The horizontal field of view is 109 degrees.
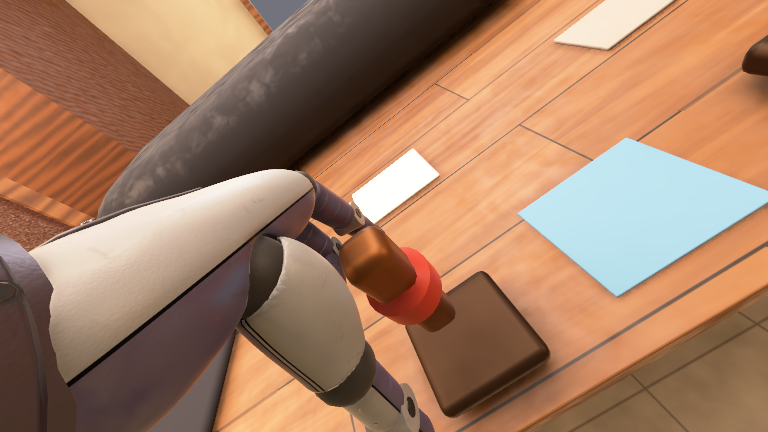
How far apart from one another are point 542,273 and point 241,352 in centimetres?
43.5

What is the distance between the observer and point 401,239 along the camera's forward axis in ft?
1.269

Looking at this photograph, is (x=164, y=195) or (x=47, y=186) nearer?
(x=164, y=195)

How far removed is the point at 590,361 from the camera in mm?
215

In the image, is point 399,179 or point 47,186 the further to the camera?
point 47,186

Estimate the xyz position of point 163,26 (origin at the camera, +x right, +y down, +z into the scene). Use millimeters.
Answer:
(-1631, -1402, 2035)

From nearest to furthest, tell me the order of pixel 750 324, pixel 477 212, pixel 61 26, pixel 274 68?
pixel 477 212, pixel 274 68, pixel 750 324, pixel 61 26

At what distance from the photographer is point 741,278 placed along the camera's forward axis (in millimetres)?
198

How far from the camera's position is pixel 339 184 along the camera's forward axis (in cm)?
55.6

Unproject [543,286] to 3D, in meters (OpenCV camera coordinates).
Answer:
(0.151, 0.067, 0.261)

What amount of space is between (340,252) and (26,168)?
6.919 ft

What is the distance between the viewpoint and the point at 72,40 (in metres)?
1.589

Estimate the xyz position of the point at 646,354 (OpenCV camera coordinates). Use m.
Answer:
(0.192, 0.101, 0.201)

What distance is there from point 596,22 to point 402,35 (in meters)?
0.332

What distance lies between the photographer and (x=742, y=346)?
654mm

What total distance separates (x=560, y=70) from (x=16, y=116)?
6.782 feet

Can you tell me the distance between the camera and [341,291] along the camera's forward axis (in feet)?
0.293

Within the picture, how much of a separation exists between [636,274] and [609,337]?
58 mm

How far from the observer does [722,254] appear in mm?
210

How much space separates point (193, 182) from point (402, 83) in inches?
20.94

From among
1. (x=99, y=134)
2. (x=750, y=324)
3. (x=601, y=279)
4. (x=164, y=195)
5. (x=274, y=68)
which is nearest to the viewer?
(x=601, y=279)

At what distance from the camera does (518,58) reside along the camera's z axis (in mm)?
485
